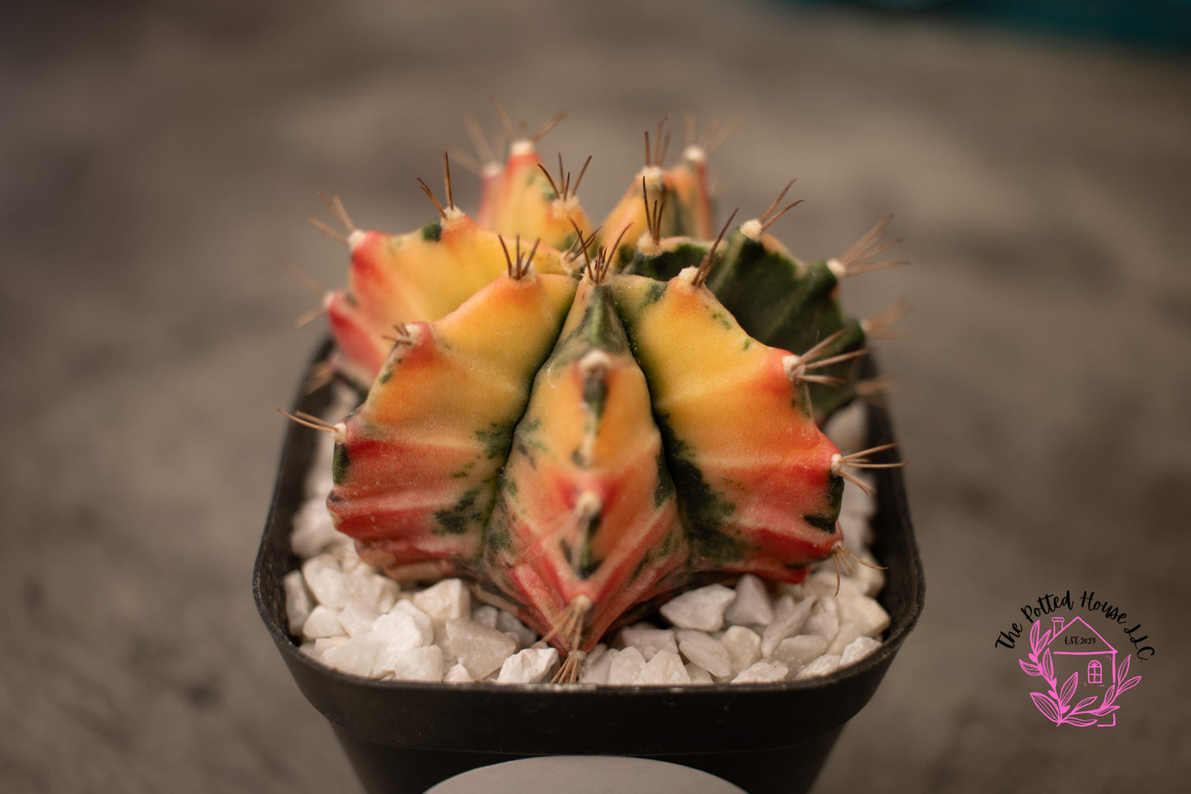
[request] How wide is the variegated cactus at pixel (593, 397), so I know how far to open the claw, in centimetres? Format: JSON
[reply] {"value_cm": 4.9}
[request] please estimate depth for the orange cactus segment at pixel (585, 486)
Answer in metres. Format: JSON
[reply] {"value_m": 0.116}
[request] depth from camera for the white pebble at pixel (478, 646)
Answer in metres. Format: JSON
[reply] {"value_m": 0.134}
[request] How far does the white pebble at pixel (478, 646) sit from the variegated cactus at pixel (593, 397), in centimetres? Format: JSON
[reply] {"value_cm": 3.2}
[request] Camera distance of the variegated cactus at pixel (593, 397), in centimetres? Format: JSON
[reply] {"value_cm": 11.7}
